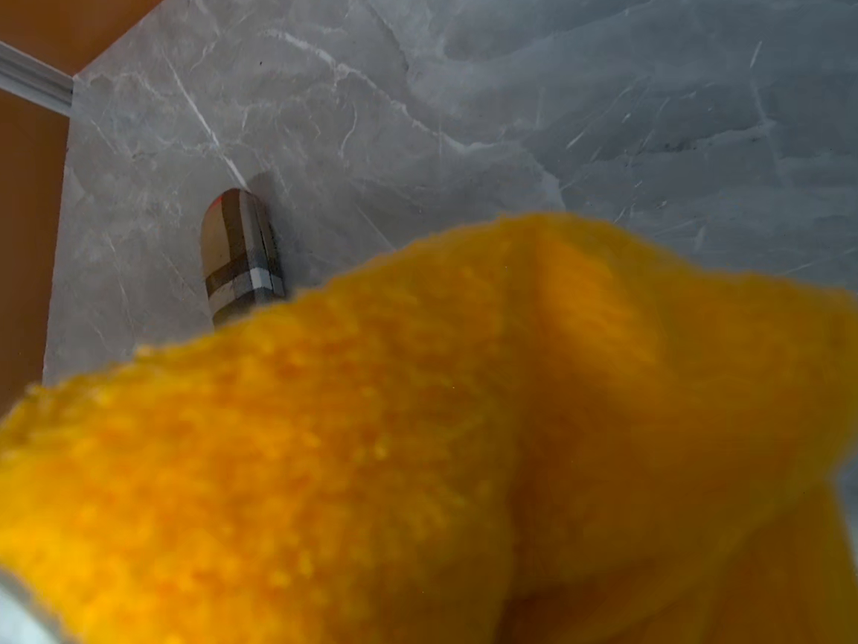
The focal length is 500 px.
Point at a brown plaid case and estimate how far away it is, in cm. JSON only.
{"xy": [239, 255], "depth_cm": 40.1}
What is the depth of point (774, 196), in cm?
22.5
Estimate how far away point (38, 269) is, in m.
0.750
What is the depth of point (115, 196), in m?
0.629
